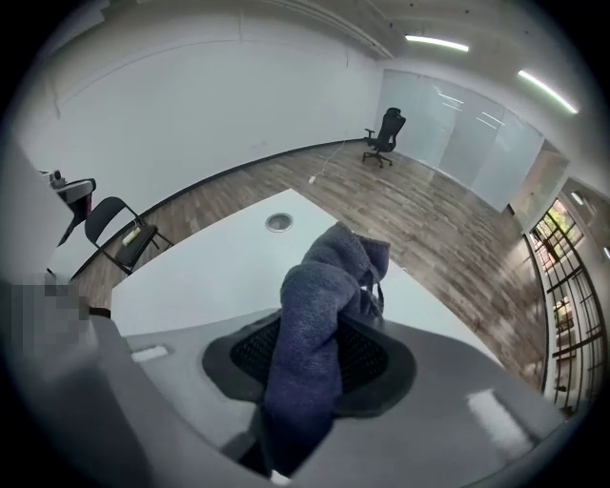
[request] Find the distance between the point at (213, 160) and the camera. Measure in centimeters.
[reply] 183.0 cm or so.
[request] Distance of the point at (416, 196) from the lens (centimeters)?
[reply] 177.2 cm from the camera.
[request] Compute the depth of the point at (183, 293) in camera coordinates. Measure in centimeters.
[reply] Estimated at 20.7 cm.
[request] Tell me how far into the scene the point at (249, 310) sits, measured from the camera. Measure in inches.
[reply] Roughly 7.9 in.
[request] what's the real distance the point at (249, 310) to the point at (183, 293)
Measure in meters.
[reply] 0.139 m
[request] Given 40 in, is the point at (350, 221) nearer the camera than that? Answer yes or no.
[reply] No.
